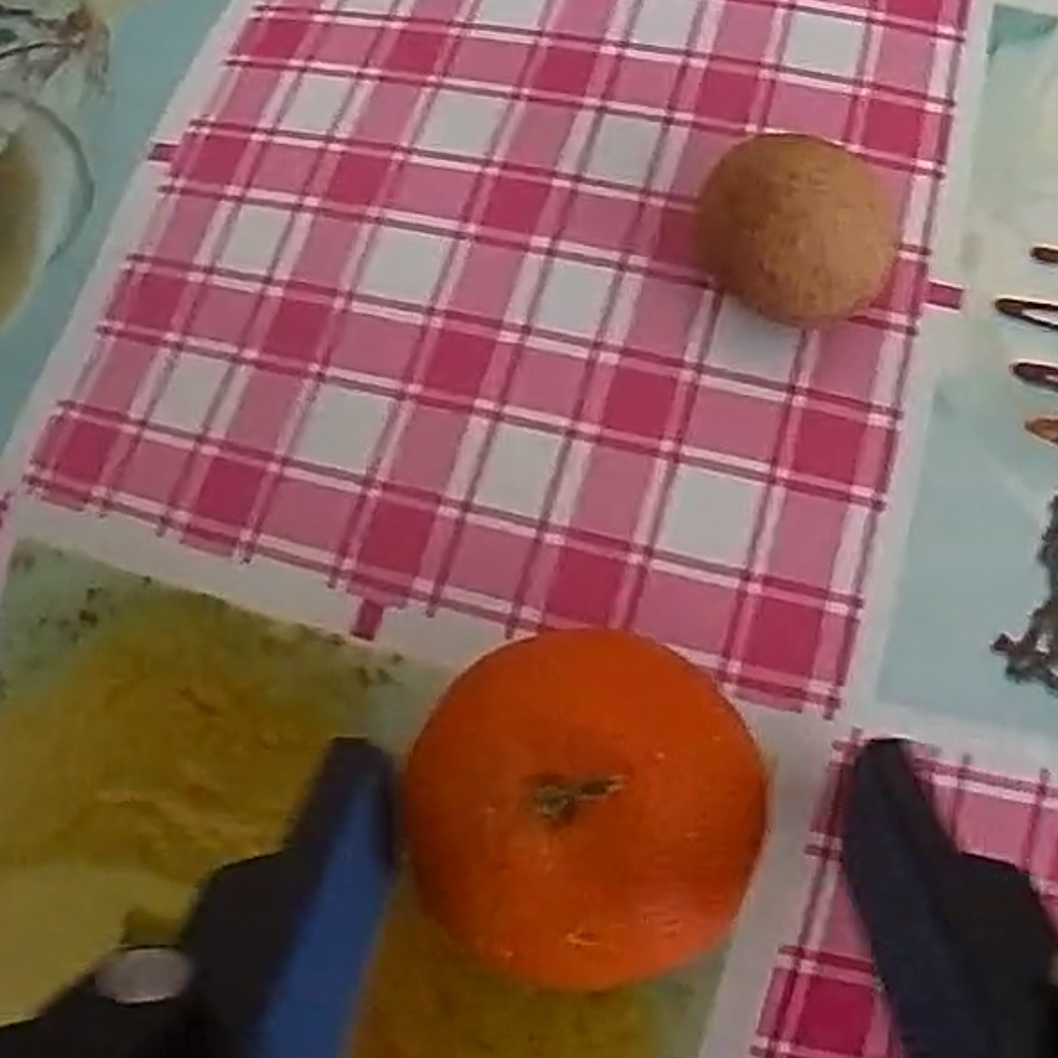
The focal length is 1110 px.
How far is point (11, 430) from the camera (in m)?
0.154
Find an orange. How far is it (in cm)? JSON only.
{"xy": [577, 776], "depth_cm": 10.1}
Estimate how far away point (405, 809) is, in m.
0.112
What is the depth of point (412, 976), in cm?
12.5
